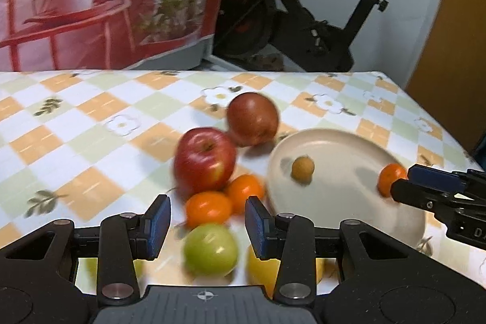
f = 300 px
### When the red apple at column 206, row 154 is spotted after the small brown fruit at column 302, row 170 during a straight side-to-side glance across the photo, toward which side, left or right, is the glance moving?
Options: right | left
left

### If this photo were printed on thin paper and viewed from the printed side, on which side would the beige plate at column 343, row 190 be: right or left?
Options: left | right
right

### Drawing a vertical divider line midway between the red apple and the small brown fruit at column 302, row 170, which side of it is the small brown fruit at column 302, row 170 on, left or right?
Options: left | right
right

